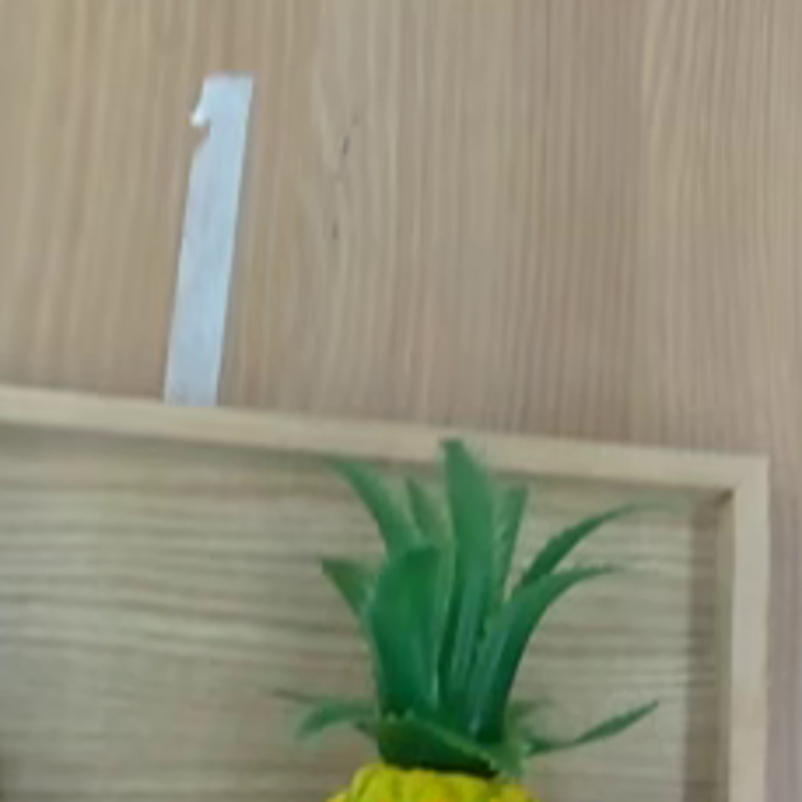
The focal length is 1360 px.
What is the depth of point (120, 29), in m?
0.33
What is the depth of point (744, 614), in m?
0.29
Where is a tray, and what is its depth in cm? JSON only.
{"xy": [92, 562], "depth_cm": 29.4}
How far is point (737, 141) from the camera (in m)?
0.35
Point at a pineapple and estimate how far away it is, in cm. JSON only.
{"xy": [450, 614], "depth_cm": 24.9}
